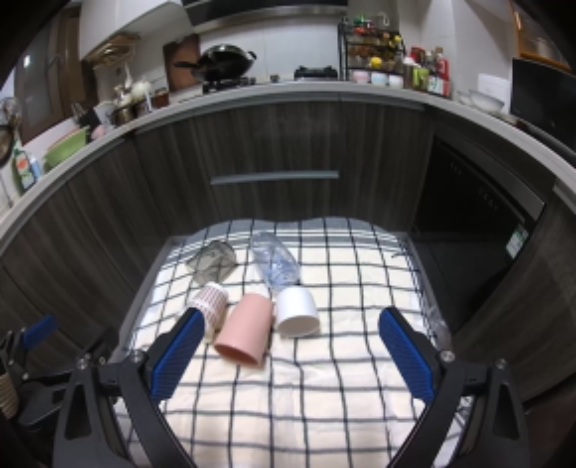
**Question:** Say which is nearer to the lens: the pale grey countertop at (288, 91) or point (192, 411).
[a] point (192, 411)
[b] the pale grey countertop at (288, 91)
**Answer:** [a] point (192, 411)

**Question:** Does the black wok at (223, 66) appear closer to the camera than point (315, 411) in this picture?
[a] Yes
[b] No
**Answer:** [b] No

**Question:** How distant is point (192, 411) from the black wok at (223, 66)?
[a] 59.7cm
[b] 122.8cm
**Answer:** [b] 122.8cm

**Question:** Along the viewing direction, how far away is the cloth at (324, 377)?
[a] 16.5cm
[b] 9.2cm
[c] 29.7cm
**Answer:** [c] 29.7cm

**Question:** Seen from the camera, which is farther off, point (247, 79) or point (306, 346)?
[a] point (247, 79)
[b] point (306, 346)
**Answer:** [a] point (247, 79)

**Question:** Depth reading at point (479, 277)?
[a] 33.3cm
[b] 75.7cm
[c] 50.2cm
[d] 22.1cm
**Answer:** [c] 50.2cm

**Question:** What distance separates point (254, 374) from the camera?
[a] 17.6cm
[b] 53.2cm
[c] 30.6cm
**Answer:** [c] 30.6cm

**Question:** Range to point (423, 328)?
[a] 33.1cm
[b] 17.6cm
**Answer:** [a] 33.1cm

